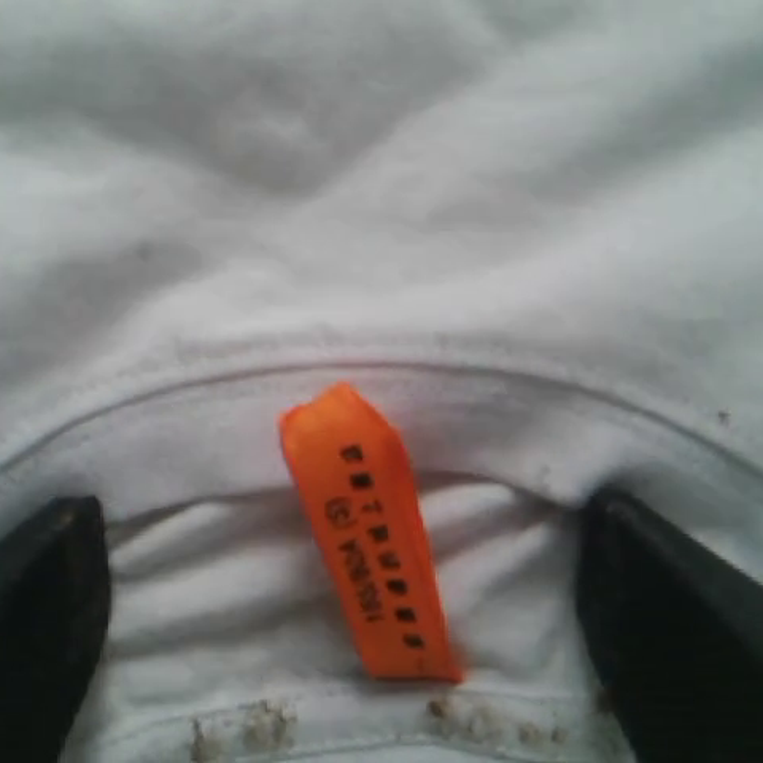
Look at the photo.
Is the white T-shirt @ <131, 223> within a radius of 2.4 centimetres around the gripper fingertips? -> no
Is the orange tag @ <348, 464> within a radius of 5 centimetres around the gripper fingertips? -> yes
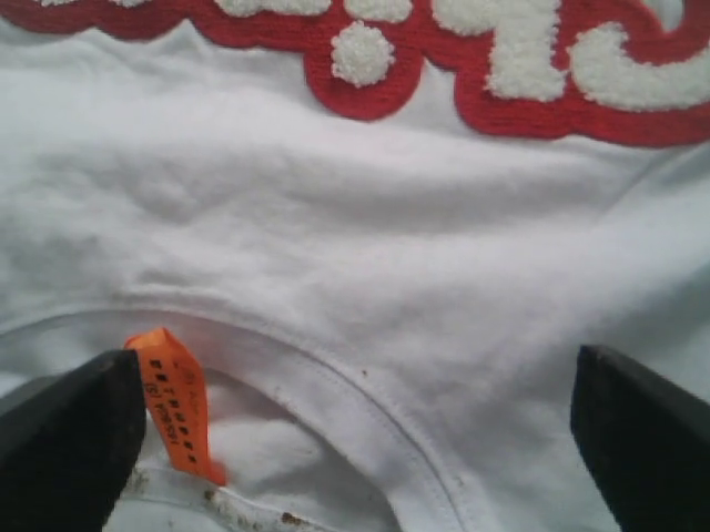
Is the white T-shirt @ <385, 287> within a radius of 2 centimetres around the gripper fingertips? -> no
